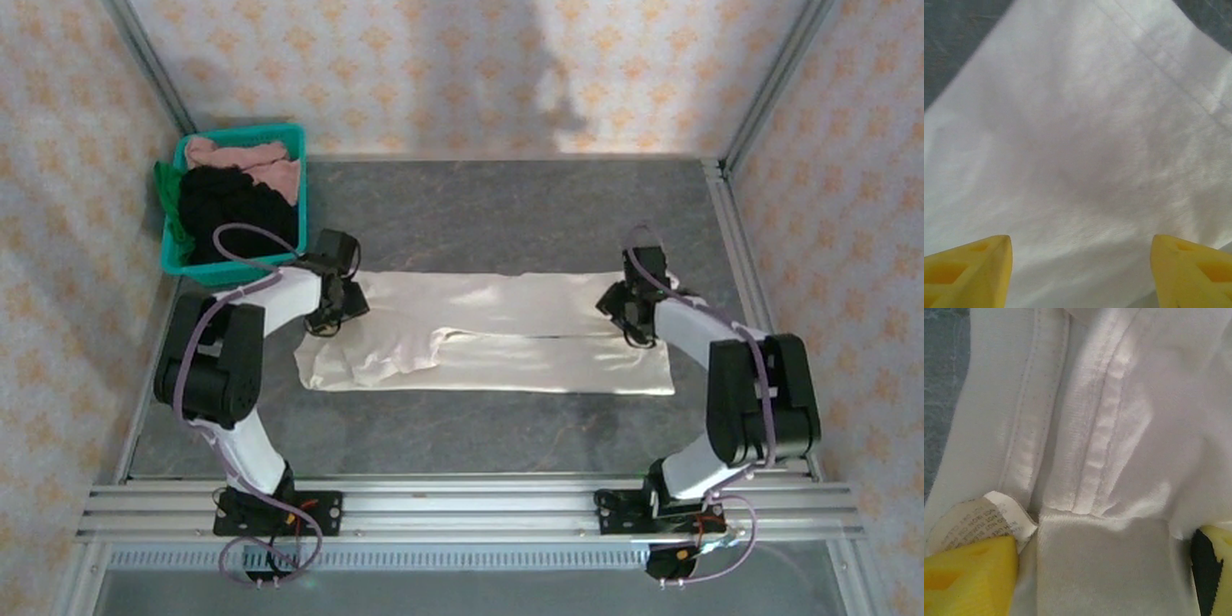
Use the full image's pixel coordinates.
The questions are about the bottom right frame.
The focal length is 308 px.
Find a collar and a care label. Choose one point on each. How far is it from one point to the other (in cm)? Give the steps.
Collar: pixel (1094, 428), depth: about 8.6 cm
Care label: pixel (971, 522), depth: about 8.7 cm
Offset in the image plane: about 4.4 cm
Depth offset = 8.7 - 8.6 = 0.1 cm
Distance = sqrt(offset in the image plane^2 + depth offset^2) = sqrt(4.4^2 + 0.1^2) = 4.4 cm
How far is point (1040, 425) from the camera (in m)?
0.090
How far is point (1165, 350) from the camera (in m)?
0.088
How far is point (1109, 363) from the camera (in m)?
0.085
